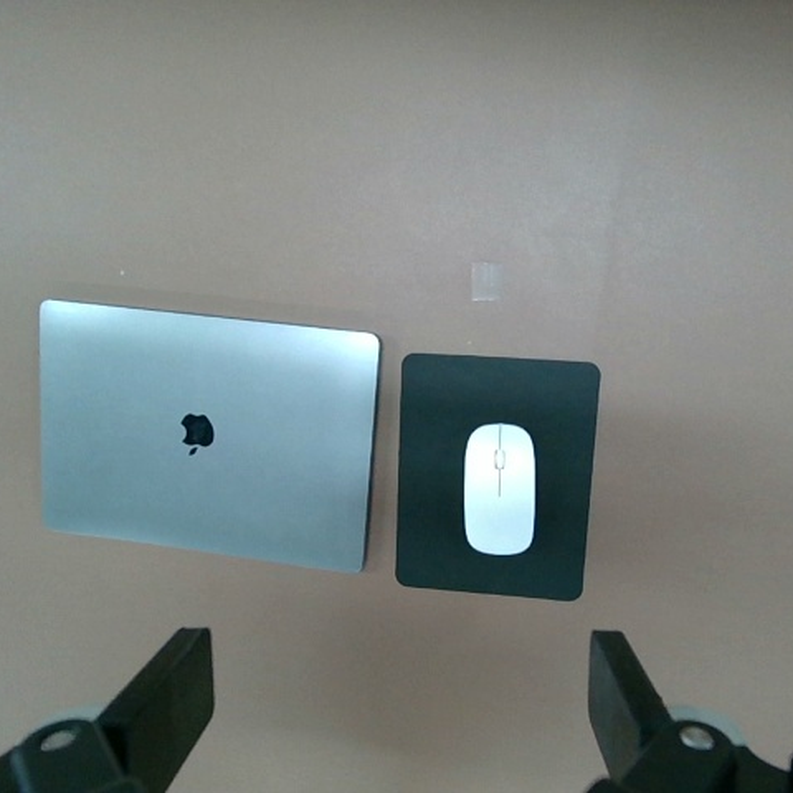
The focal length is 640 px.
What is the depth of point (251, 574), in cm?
58.5
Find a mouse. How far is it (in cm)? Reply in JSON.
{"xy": [498, 458], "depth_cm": 53.2}
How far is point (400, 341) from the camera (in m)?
0.534
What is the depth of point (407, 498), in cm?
55.6
